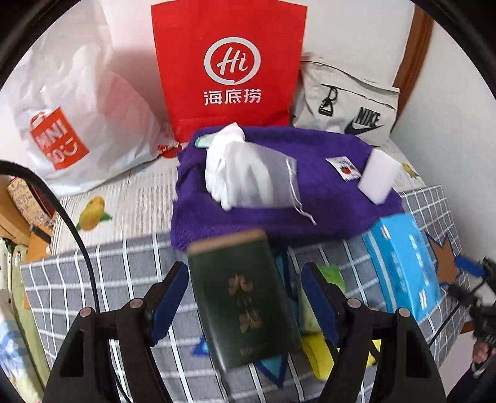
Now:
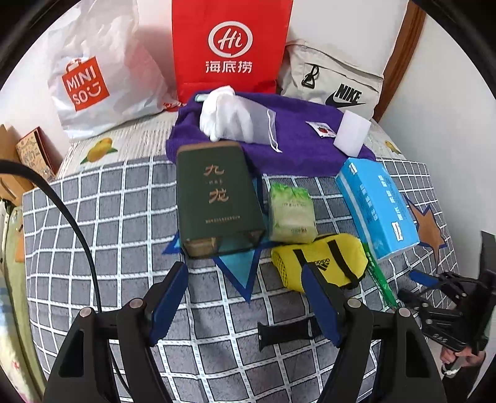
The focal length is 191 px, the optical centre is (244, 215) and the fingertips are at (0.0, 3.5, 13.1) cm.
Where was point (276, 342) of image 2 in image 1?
out of view
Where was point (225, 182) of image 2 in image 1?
[255, 300]
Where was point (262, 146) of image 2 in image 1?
[284, 211]
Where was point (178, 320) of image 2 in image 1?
out of view
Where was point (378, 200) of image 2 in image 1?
[408, 269]
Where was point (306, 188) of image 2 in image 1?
[336, 261]
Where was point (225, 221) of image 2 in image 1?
[261, 349]
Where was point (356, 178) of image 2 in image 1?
[388, 244]
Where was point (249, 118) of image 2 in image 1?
[267, 176]
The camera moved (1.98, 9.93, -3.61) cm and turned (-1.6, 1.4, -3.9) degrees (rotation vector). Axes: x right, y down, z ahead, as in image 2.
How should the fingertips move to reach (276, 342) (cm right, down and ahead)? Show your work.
In image 1: out of view, so can't triangulate
Depth by eye: about 16.9 cm
Right of the camera: about 3.4 cm
Down from the camera: about 13.5 cm
From the fingertips = (right, down, depth) - fingertips = (3.4, 13.5, 16.9) - (0.0, 3.5, 13.1) = (3.4, 10.0, 3.8) cm
Between the fingers? no
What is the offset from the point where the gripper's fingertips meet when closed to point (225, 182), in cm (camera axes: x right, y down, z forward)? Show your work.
In image 1: (255, 300)
Lens distortion: small
Without the rotation = (255, 300) rotated by (1.6, -1.4, 3.9) degrees = (245, 294)
Disparity in y = 294 - 182 = 112 px
Pixels from centre = 294 - 215 = 79 px
Depth = (focal length * move down - pixels from centre * move ahead) / disparity = (191 * 9.93 - 79 * (-3.61)) / 112 = (1896.63 - (-285.19)) / 112 = 2181.82 / 112 = 19.5 cm
Right of the camera = (x - centre x) * depth / focal length = (225 - 244) * 19.5 / 191 = -1.9 cm
Down from the camera = (y - centre y) * depth / focal length = (182 - 215) * 19.5 / 191 = -3.4 cm
From the fingertips = (right, down, depth) - fingertips = (-1.9, -3.4, 19.5) - (0.0, 3.5, 13.1) = (-1.9, -6.9, 6.4) cm
Between the fingers? no
